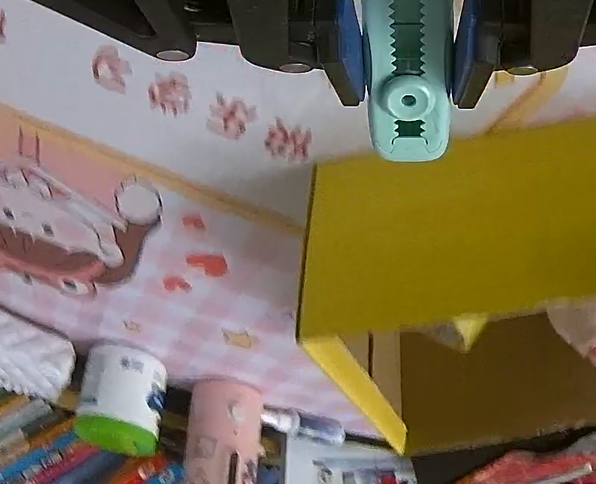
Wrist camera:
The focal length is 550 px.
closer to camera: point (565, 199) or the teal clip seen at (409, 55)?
The teal clip seen at (409, 55)
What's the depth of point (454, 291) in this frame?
24.4cm
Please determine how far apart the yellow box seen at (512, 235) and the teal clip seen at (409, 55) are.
15.0cm
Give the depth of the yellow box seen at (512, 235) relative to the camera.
24.9cm
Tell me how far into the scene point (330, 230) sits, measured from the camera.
29.4cm
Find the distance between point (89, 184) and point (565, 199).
30.2cm
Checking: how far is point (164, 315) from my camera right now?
51.3cm
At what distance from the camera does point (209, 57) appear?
27.8cm
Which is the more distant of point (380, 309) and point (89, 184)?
Point (89, 184)
